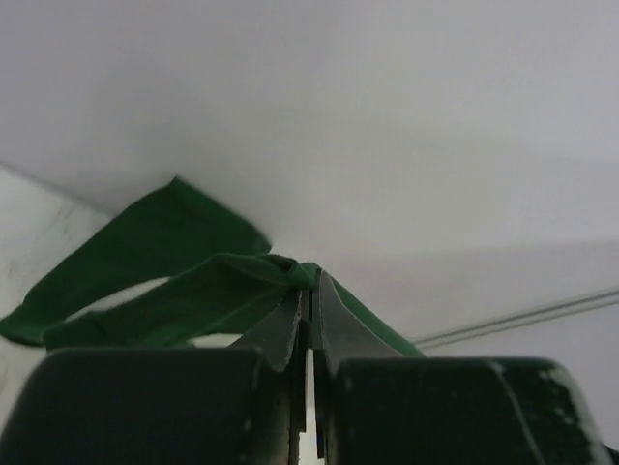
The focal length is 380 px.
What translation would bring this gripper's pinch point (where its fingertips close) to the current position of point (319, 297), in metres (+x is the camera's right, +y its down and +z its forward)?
(0.003, 0.000, -0.037)

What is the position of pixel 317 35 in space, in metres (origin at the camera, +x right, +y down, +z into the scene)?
(0.002, -0.179, 0.340)

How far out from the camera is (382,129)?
0.431 meters

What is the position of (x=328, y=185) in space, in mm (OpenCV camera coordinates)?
(18, -65, 509)

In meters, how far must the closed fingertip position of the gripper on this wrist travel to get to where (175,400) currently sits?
0.118

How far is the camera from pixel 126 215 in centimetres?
53.4

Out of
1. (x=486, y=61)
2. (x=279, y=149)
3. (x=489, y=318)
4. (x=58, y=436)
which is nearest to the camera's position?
(x=58, y=436)

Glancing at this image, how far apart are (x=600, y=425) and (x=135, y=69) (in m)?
1.000

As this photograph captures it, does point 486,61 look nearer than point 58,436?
No

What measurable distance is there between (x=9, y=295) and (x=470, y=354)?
0.947 metres

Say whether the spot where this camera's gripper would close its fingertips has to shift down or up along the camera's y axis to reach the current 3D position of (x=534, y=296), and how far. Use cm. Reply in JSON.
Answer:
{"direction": "down", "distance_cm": 12.0}

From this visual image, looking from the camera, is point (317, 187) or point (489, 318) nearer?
point (317, 187)

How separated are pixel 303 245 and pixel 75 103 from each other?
367 mm

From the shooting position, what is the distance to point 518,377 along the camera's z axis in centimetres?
3.2

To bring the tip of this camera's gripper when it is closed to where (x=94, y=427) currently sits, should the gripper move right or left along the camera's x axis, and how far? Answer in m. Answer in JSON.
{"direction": "left", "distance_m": 0.016}

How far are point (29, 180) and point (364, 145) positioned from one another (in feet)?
1.401

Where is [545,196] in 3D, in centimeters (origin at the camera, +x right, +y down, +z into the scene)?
(33.2, -5.5, 54.3)

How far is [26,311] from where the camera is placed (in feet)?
1.434

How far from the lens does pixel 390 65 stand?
0.366 metres

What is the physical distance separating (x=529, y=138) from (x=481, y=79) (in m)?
0.117

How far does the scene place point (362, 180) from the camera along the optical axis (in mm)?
504

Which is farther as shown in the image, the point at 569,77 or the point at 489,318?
the point at 489,318

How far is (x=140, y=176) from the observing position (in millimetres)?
481

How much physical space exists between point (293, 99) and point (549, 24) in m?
0.246

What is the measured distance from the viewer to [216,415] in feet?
0.101

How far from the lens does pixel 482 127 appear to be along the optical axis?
1.423 ft

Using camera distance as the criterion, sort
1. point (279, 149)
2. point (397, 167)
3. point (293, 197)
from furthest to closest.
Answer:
point (293, 197)
point (397, 167)
point (279, 149)
